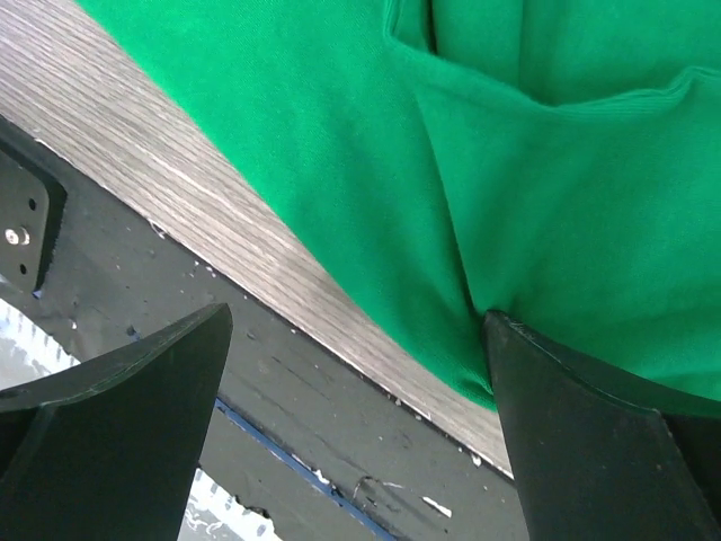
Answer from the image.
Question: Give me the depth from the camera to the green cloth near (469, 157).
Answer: about 136 mm

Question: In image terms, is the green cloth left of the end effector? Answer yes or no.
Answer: no

